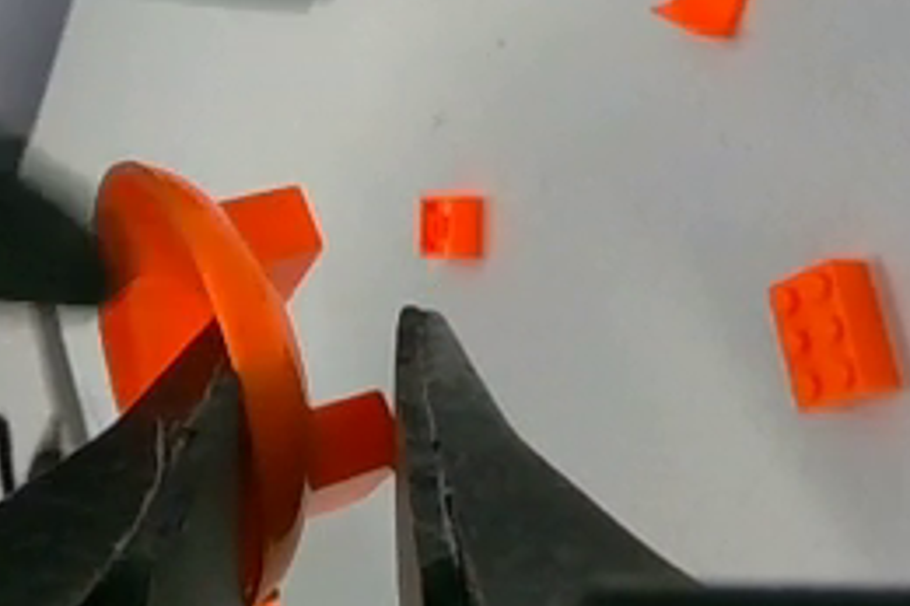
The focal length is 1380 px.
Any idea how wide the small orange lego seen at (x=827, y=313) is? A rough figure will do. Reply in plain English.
The width across the small orange lego seen at (x=827, y=313) works out to 2 cm.

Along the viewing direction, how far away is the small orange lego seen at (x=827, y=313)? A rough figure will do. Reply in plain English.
The small orange lego seen at (x=827, y=313) sits 24 cm from the camera.

